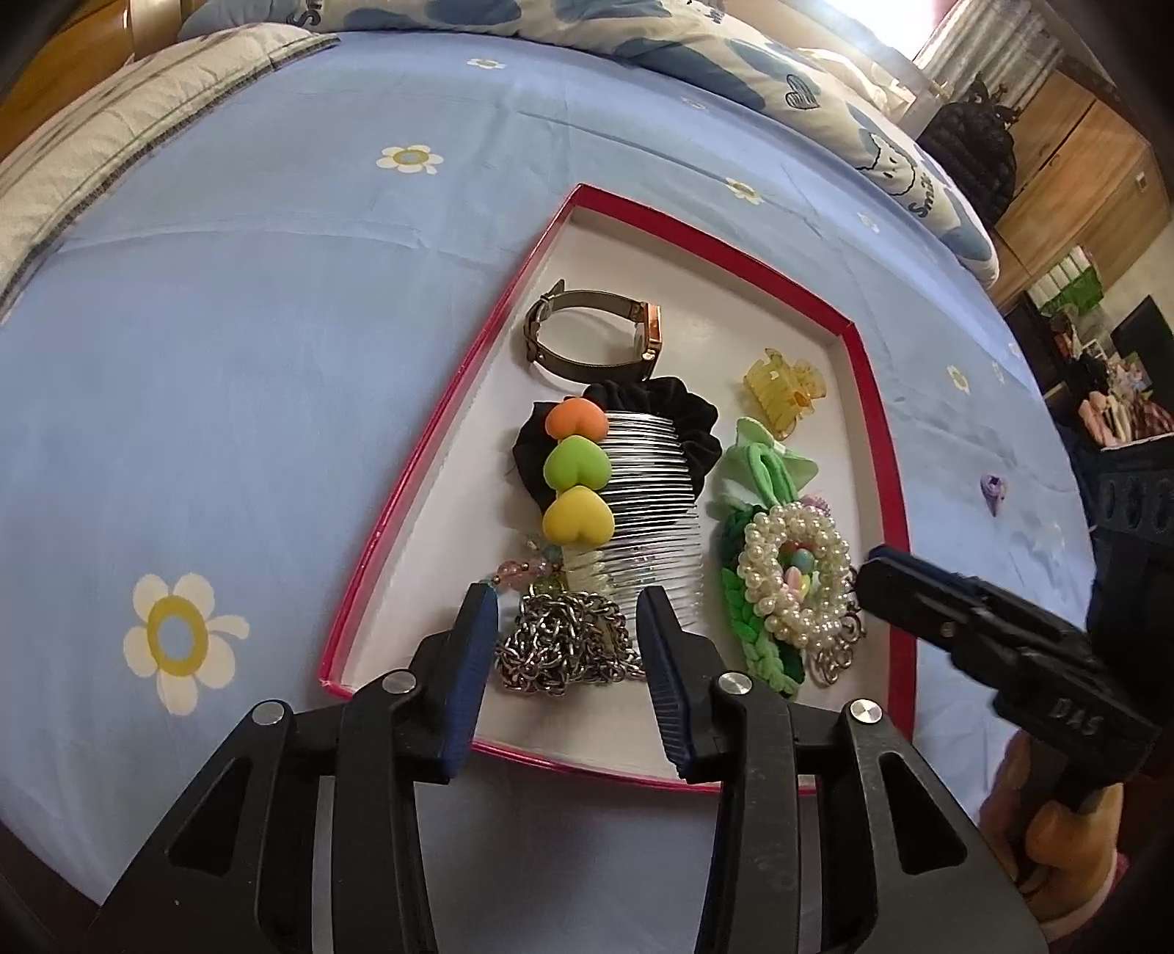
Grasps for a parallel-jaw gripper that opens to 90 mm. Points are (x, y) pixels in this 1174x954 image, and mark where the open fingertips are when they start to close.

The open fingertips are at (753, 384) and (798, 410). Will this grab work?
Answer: No

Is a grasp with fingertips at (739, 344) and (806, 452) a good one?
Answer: Yes

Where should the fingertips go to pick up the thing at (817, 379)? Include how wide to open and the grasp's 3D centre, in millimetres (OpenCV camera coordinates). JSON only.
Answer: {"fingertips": [[753, 349], [807, 450]], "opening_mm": 65, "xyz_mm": [113, -46, 218]}

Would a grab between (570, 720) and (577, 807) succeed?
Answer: Yes

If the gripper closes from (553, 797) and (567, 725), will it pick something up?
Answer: Yes

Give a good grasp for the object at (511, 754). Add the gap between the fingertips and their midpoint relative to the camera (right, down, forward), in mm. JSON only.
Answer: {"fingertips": [[560, 804], [582, 724]], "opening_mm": 26, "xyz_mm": [2, 82, 115]}

